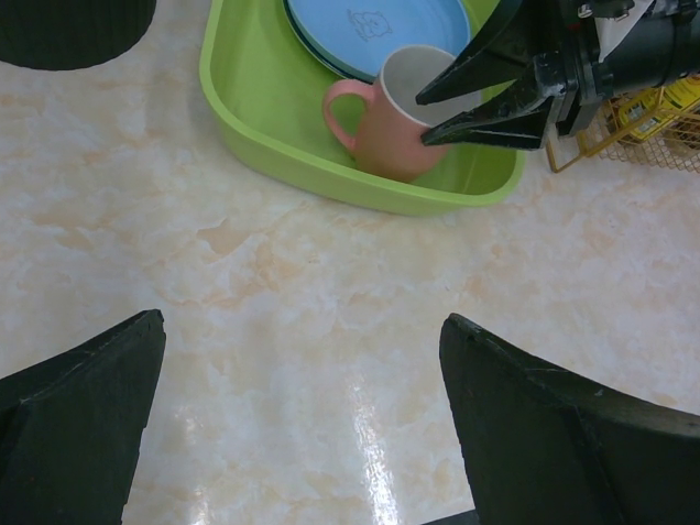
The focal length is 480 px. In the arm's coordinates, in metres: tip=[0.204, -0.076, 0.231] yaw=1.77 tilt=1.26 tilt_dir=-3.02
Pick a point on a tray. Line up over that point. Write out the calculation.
Tray: pixel (264, 79)
Going straight down, the gripper lands at: (224, 398)
Error right in the picture ≈ 0.019 m
Error up in the picture ≈ 0.291 m
Picture right, in the arm's axes = (cos(yaw), sin(yaw)) = (cos(1.77), sin(1.77)) = (-0.198, 0.980)
Picture up, in the arm's axes = (-sin(yaw), cos(yaw)) = (-0.980, -0.198)
Move = error right * picture right + error up * picture up = 0.019 * (-0.198, 0.980) + 0.291 * (-0.980, -0.198) = (-0.289, -0.039) m
Target = tip + move = (0.204, -0.076) + (-0.289, -0.039) = (-0.085, -0.115) m
Distance to move = sqrt((-0.289)^2 + (-0.039)^2) = 0.292 m
Lined up already (within 0.02 m)? 0.292 >= 0.02, so no
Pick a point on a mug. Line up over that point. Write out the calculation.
Mug: pixel (391, 154)
Going straight down, the gripper lands at: (224, 398)
Error right in the picture ≈ 0.113 m
Error up in the picture ≈ 0.183 m
Picture right, in the arm's axes = (cos(yaw), sin(yaw)) = (cos(1.77), sin(1.77)) = (-0.198, 0.980)
Picture up, in the arm's axes = (-sin(yaw), cos(yaw)) = (-0.980, -0.198)
Move = error right * picture right + error up * picture up = 0.113 * (-0.198, 0.980) + 0.183 * (-0.980, -0.198) = (-0.202, 0.075) m
Target = tip + move = (0.204, -0.076) + (-0.202, 0.075) = (0.002, -0.001) m
Distance to move = sqrt((-0.202)^2 + 0.075^2) = 0.215 m
Lined up already (within 0.02 m)? 0.215 >= 0.02, so no
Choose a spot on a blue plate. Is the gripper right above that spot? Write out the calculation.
Blue plate: pixel (352, 32)
Going straight down, the gripper lands at: (224, 398)
Error right in the picture ≈ 0.105 m
Error up in the picture ≈ 0.359 m
Picture right, in the arm's axes = (cos(yaw), sin(yaw)) = (cos(1.77), sin(1.77)) = (-0.198, 0.980)
Picture up, in the arm's axes = (-sin(yaw), cos(yaw)) = (-0.980, -0.198)
Move = error right * picture right + error up * picture up = 0.105 * (-0.198, 0.980) + 0.359 * (-0.980, -0.198) = (-0.373, 0.032) m
Target = tip + move = (0.204, -0.076) + (-0.373, 0.032) = (-0.169, -0.044) m
Distance to move = sqrt((-0.373)^2 + 0.032^2) = 0.374 m
Lined up (within 0.02 m)? 0.374 >= 0.02, so no
